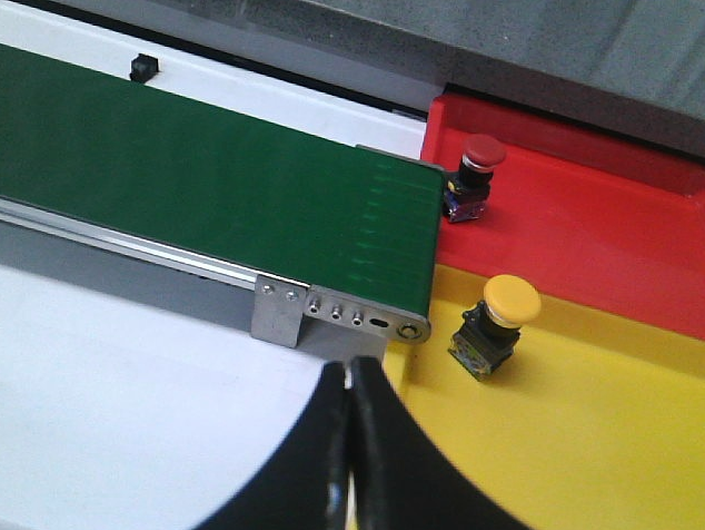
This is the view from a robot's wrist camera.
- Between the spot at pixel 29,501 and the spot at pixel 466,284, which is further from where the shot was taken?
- The spot at pixel 466,284
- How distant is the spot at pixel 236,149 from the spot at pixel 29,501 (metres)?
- 0.256 meters
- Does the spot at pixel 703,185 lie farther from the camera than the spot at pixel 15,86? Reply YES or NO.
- YES
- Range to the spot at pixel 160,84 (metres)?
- 0.566 meters
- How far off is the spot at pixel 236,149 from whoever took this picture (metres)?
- 0.409 meters
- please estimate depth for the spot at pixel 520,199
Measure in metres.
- 0.545 meters
